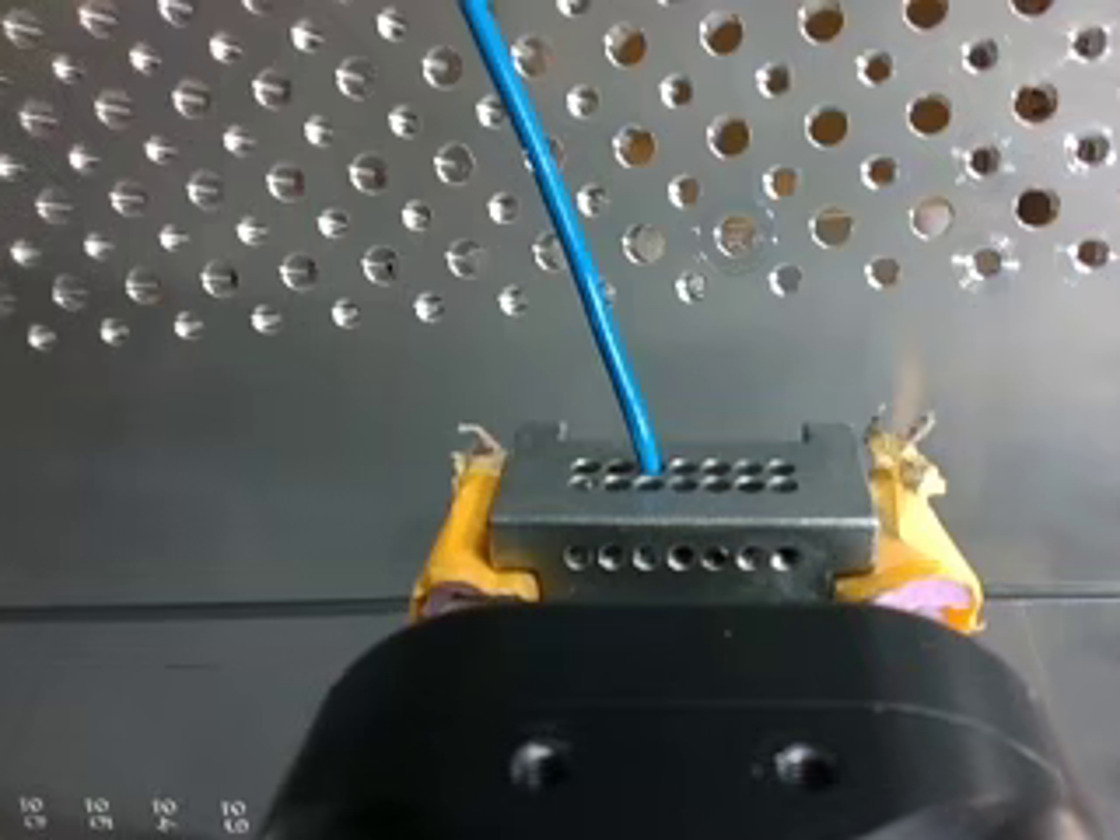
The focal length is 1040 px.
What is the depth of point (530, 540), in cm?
11.9
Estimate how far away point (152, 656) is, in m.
0.265
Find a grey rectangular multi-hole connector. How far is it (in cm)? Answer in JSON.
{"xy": [747, 526], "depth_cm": 11.7}
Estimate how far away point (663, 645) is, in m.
0.084
